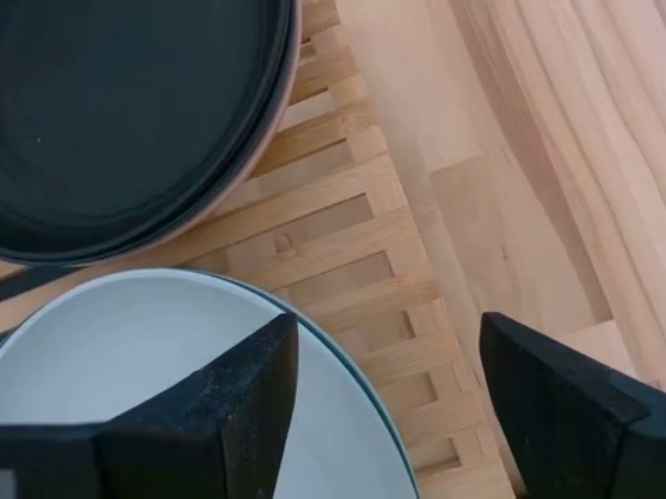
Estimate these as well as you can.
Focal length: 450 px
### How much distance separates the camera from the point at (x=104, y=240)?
0.182 m

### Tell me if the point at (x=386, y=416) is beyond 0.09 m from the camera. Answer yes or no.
Yes

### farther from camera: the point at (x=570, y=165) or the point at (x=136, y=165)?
The point at (x=570, y=165)

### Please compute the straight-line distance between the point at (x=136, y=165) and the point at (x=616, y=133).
0.342 m

